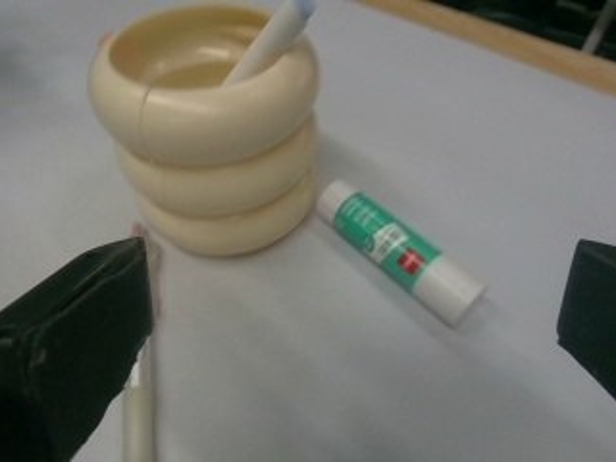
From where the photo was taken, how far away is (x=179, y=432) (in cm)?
17.4

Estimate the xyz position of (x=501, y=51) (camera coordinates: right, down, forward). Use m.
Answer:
(0.190, -0.177, 0.406)

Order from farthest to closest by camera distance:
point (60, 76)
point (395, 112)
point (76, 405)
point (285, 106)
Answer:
point (60, 76) > point (395, 112) > point (285, 106) > point (76, 405)

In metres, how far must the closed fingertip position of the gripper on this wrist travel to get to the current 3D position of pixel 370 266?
0.116

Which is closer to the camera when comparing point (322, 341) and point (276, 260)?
point (322, 341)

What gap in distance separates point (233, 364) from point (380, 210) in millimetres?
105

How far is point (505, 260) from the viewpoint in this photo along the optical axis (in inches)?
8.91

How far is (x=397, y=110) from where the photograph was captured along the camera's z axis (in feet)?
1.025

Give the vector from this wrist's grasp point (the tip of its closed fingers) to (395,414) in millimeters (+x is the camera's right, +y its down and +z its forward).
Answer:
(27, 72, 65)

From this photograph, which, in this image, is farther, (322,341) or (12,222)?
(12,222)

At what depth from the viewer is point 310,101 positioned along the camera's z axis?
18.3 centimetres

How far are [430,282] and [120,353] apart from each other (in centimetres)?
15.0

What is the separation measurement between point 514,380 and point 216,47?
22.1 centimetres

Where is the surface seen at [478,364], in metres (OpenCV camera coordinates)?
(0.078, 0.061, 0.190)

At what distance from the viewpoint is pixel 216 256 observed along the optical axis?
0.230 metres

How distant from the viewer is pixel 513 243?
0.767 feet

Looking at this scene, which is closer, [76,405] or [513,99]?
[76,405]

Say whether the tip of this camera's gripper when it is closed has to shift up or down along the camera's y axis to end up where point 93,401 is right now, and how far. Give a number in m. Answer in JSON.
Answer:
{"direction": "down", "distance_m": 0.021}

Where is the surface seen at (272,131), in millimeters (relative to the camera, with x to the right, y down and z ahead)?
(-14, -41, 171)

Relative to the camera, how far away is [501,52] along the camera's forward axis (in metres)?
0.402

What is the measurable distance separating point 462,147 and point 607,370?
232 mm

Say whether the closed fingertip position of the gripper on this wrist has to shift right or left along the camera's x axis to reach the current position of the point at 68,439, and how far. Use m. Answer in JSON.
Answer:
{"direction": "left", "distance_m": 0.045}

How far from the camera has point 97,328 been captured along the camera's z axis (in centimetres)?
6.8

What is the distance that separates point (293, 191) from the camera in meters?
0.214

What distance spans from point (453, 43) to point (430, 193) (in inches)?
7.78

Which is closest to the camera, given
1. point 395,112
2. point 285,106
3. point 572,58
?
point 285,106

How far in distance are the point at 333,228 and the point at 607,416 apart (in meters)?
0.153
